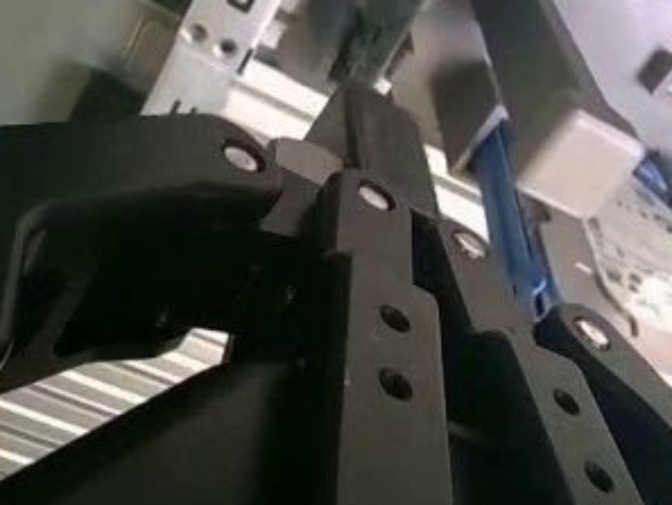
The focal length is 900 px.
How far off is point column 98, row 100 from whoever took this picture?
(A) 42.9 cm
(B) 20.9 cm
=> B
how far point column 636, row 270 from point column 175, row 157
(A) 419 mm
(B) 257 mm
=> B
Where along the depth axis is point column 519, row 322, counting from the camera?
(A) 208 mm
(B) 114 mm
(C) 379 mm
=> B
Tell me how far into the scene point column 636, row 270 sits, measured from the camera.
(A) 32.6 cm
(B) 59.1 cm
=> A
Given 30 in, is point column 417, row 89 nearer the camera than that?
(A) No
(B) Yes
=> B
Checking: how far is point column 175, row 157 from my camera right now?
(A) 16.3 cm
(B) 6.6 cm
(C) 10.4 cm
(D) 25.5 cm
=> C
